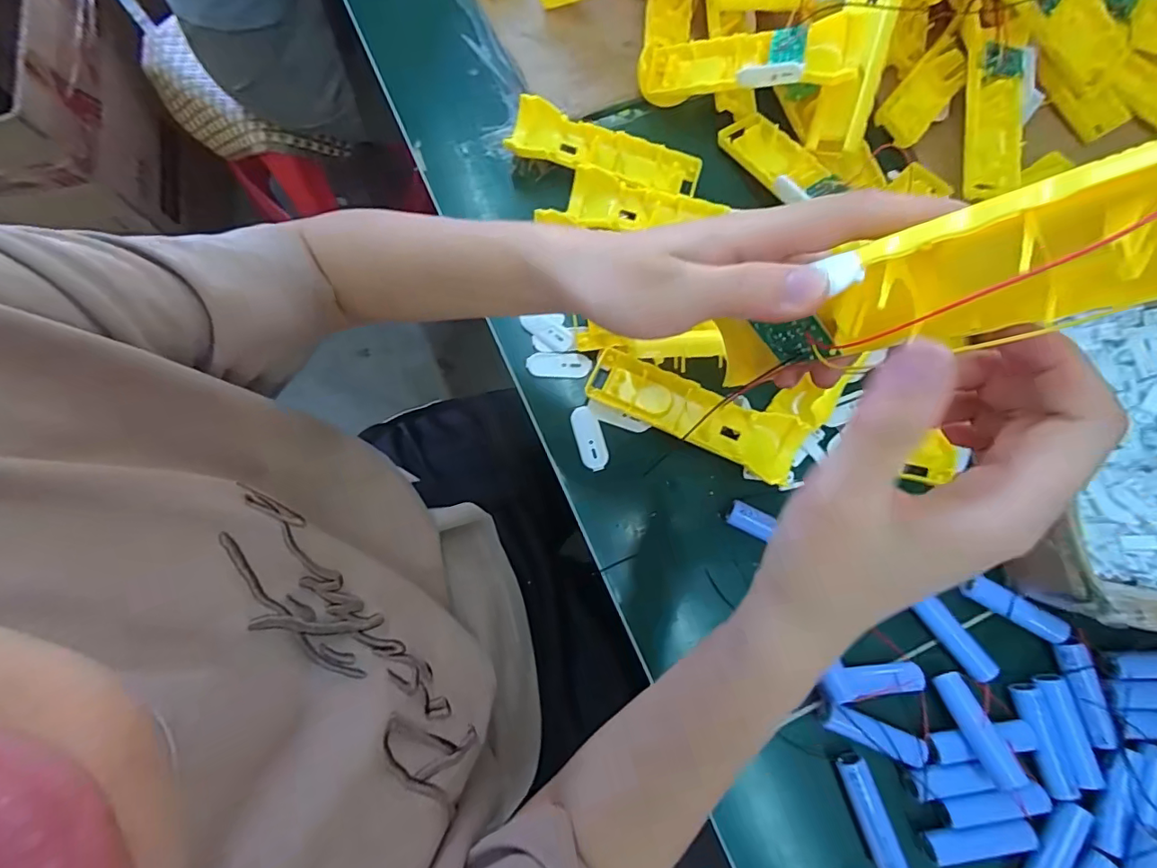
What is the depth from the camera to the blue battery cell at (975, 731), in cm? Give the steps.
Edges: (939, 675), (1018, 789)
Physical span parallel to the image plane ≈ 8.9 cm
Apparent span = √((1018 − 939)² + (789 − 675)²) = 139 px
Focal length ≈ 520 px
Distance from the camera = focal length × physical span / apparent span = 520 × 8.9 / 139 = 33.3 cm
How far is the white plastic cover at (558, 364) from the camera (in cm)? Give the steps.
Edges: (525, 365), (592, 365)
Physical span parallel to the image plane ≈ 5.3 cm
Apparent span = 592 − 525 = 67 px
Distance from the camera = focal length × physical span / apparent span = 520 × 5.3 / 67 = 41.1 cm
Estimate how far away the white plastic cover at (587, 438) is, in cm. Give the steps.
Edges: (580, 406), (599, 471)
Physical span parallel to the image plane ≈ 5.2 cm
Apparent span = √((599 − 580)² + (471 − 406)²) = 68 px
Distance from the camera = focal length × physical span / apparent span = 520 × 5.2 / 68 = 39.8 cm
